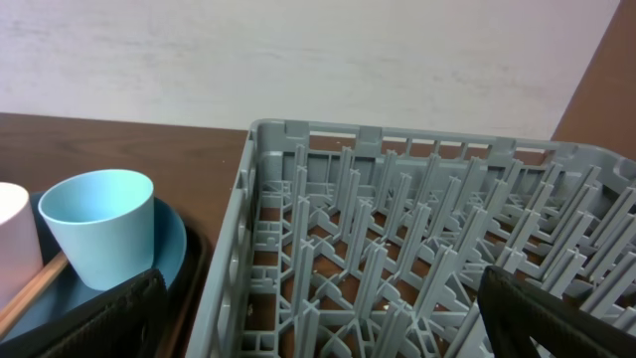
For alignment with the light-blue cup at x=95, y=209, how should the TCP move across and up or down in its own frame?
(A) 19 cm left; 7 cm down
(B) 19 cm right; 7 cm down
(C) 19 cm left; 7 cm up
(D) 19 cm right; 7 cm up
A

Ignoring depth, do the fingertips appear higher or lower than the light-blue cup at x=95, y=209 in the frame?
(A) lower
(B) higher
A

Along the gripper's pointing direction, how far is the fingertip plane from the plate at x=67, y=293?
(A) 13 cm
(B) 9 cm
A

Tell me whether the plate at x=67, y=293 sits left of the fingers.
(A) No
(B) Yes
B

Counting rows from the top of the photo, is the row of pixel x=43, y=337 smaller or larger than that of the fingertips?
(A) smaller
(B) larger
B

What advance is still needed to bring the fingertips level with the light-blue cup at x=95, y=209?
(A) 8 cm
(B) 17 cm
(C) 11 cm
B

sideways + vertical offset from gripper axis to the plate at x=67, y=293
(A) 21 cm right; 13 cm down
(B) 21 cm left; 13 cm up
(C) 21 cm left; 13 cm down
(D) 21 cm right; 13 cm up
C

